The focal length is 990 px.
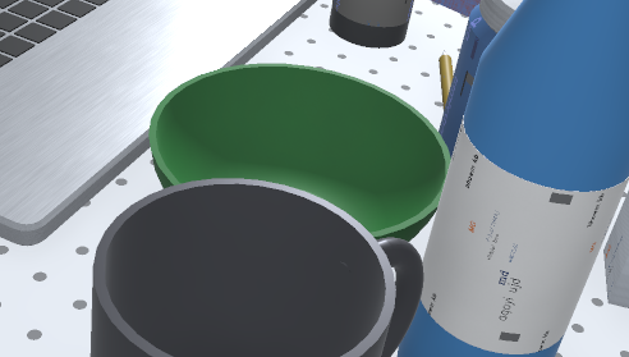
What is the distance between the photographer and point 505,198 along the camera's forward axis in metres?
0.322

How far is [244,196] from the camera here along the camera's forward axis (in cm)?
31.8

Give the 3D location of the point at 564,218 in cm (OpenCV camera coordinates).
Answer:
(8.2, 1.3, 32.0)

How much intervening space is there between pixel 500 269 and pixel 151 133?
0.164 metres

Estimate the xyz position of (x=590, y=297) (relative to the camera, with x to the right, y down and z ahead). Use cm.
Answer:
(12.7, 5.5, 45.2)

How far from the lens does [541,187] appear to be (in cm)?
31.4

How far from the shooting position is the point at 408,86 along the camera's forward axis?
583 millimetres

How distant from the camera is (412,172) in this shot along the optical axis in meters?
0.462

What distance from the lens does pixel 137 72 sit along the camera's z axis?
527 mm

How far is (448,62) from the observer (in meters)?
0.598

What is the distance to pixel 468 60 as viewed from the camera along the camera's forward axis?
0.456 meters
